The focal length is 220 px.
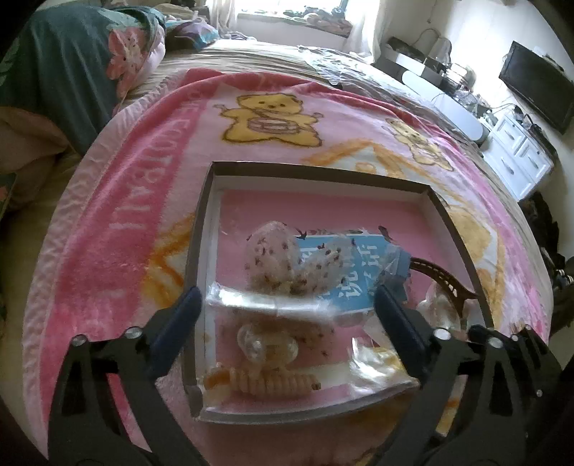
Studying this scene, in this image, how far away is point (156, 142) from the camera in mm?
268

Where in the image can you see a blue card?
[362,272]

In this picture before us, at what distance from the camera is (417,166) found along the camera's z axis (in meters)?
0.384

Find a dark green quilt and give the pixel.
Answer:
(64, 68)

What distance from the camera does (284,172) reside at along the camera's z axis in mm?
237

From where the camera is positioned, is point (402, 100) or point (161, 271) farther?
point (402, 100)

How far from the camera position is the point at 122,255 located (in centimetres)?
17.1

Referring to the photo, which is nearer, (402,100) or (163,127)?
(163,127)

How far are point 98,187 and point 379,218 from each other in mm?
368

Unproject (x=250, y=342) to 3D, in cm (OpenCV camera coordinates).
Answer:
(-2.5, 7.8, 13.6)

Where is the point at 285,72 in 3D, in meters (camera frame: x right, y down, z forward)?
(-0.005, -0.522, 0.609)

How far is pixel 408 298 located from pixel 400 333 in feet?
0.489

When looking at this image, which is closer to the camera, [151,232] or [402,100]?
[151,232]

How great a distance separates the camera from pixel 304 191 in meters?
0.255

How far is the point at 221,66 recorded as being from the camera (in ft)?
1.897

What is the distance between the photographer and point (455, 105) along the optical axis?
121.7cm

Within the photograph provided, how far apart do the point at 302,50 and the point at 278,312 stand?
1.422 metres

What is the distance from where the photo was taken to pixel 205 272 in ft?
0.568

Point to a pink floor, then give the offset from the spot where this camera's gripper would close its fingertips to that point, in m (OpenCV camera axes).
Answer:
(359, 212), offset (0.088, -0.055, 0.128)

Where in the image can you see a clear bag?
(273, 340)

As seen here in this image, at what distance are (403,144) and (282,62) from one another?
61.3 cm

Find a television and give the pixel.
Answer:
[537, 86]

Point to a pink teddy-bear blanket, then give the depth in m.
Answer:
(143, 200), 0.211 m
